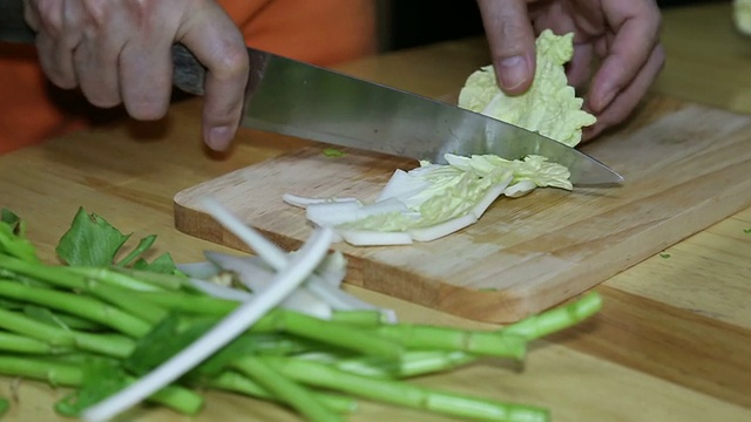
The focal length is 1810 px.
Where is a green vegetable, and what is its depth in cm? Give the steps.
Location: (540, 97)
Edges: (460, 92), (582, 101)
Size in the image = √((582 - 460)² + (101 - 92)²) = 122 px
True size ≈ 6.3 cm
Distance = focal length × true size / size in the image = 1810 × 6.3 / 122 = 93.5 cm
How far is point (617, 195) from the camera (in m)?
0.870
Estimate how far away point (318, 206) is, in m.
0.832
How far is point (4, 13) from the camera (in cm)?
89.5
